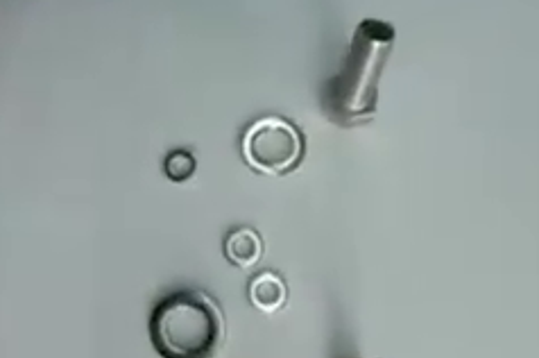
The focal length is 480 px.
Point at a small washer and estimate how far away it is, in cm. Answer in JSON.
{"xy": [270, 125], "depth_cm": 26.0}
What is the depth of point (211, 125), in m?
0.256
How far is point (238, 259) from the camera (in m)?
0.230
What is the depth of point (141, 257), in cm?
22.2
